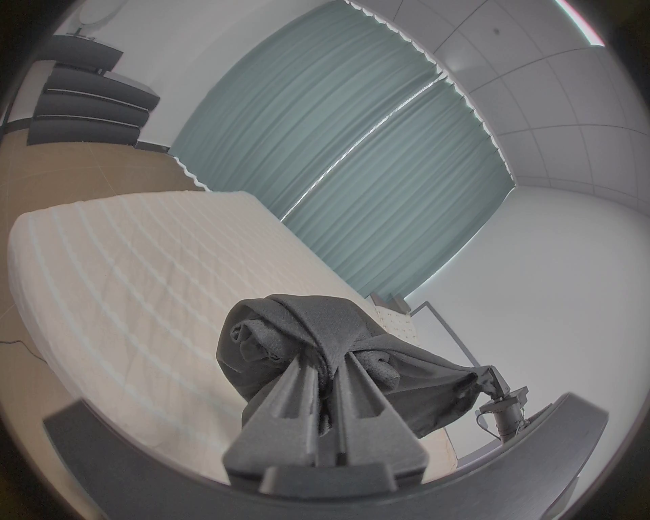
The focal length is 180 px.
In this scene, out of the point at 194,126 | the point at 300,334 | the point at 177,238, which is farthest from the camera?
the point at 194,126

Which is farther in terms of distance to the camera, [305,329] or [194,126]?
[194,126]

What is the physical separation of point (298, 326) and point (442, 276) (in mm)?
2206

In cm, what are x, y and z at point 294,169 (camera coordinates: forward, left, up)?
(160.0, 29.6, 89.2)

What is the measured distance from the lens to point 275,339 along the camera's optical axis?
0.275ft

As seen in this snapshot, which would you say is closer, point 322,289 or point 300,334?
point 300,334

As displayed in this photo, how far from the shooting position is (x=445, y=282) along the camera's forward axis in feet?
5.59

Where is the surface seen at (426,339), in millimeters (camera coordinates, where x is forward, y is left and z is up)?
(1409, -947, -733)

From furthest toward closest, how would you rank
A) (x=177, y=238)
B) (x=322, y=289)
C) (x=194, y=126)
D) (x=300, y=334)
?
(x=194, y=126) > (x=322, y=289) > (x=177, y=238) > (x=300, y=334)

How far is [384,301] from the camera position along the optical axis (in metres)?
2.13

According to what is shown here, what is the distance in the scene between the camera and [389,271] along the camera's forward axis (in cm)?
197.8

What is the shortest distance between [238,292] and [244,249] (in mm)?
257

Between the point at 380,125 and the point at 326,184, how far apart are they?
2.675 feet

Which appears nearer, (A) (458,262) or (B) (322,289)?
(B) (322,289)

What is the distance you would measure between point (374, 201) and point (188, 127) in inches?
90.74

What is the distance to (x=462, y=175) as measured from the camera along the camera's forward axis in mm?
1543

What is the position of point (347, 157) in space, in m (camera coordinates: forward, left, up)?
(1.548, -0.220, 0.992)

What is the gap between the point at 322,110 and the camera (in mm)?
1383

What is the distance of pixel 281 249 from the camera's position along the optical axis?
3.429 feet

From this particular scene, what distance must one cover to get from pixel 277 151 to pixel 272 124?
0.979 ft

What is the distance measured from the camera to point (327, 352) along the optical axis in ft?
0.24

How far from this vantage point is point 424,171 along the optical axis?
1.56m

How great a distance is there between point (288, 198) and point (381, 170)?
3.168 ft
